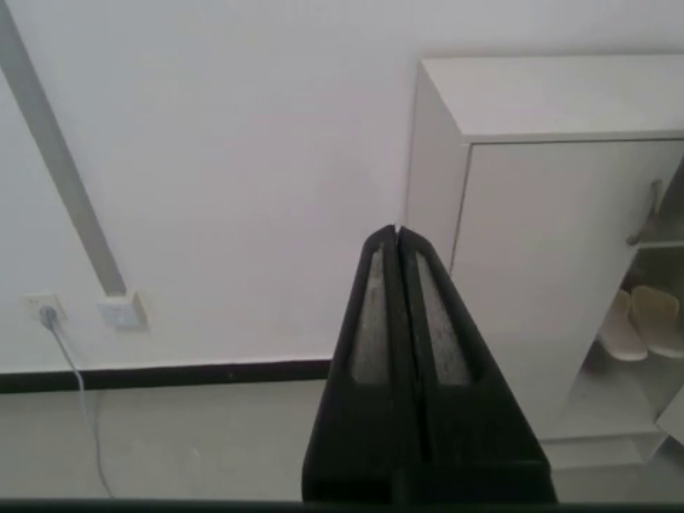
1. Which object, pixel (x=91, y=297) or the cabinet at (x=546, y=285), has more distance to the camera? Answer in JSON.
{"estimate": "pixel (x=91, y=297)"}
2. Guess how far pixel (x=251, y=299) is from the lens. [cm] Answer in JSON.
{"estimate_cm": 97.1}
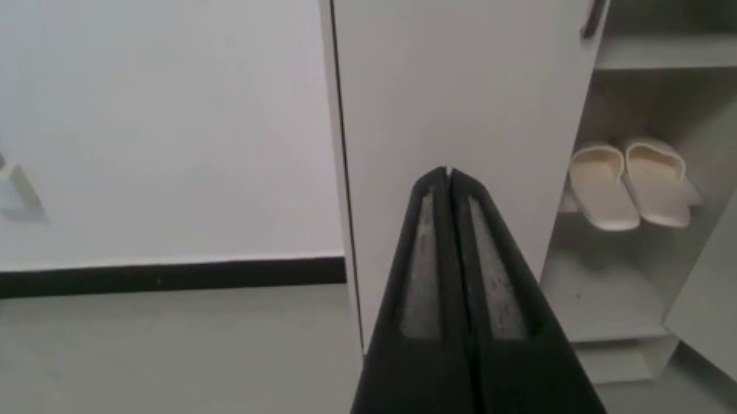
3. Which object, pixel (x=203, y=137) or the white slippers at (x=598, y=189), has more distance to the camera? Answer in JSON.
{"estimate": "pixel (x=203, y=137)"}
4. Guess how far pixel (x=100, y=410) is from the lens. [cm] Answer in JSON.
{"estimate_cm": 85.4}
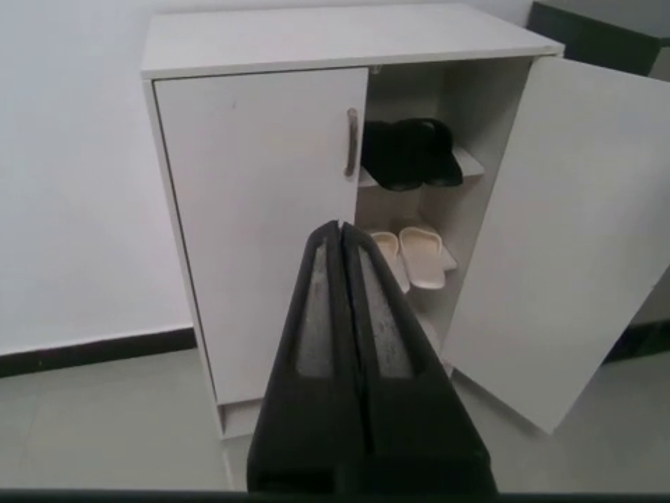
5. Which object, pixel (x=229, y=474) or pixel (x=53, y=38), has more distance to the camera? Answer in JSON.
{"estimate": "pixel (x=229, y=474)"}
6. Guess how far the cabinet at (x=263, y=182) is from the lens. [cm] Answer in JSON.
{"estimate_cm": 57.0}
